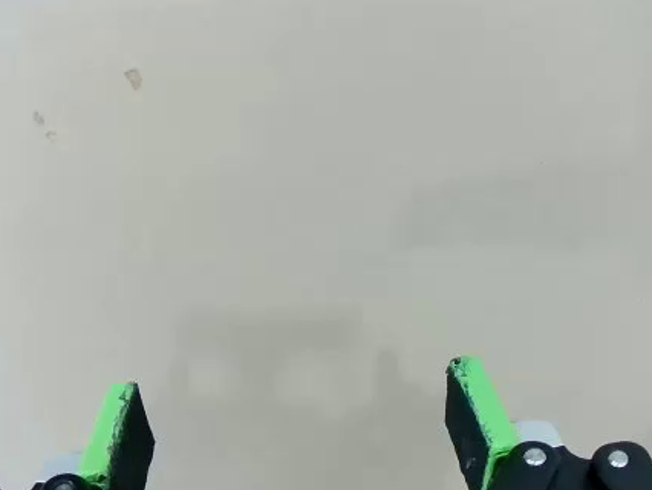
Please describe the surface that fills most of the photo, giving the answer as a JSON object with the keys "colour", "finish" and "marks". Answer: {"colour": "pale grey", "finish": "smooth, with faint shadows or reflections", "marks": "a few small marks near the upper left"}
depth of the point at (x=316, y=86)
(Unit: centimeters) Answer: The camera is 25.8 cm from the point at (x=316, y=86).
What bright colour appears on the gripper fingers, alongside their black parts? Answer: Bright green
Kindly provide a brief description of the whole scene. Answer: The two fingers of a gripper enter from the lower left and lower right, spread well apart. Beyond them is a plain, smooth surface with faint shadows or reflections and a few small marks. No separate object lies between the fingers.
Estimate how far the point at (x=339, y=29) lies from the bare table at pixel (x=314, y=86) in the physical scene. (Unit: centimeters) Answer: Close to 3.3 cm.
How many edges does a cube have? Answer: Twelve edges
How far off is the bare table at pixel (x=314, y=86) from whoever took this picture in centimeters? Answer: I'd say 25.8 cm.
